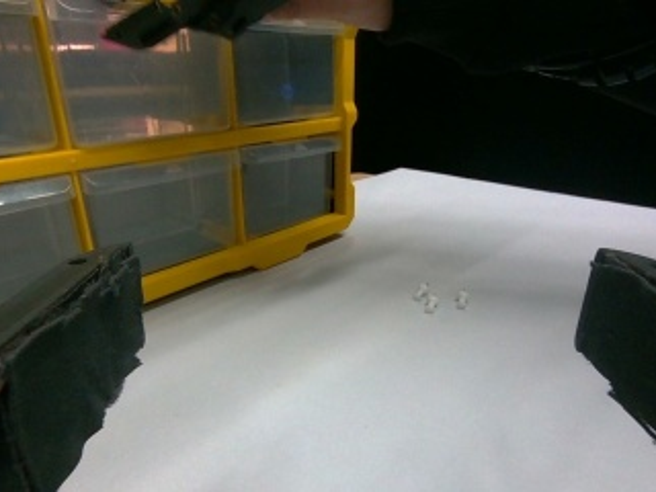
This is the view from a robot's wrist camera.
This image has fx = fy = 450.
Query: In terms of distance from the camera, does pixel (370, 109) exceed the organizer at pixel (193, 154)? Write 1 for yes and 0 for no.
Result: 1
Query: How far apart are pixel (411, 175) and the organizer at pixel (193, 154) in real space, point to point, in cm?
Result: 46 cm
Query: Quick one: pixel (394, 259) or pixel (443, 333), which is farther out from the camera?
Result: Pixel (394, 259)
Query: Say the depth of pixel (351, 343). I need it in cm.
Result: 29 cm
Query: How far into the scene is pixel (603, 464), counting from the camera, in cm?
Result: 20 cm
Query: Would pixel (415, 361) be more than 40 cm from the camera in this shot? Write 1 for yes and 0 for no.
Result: 0
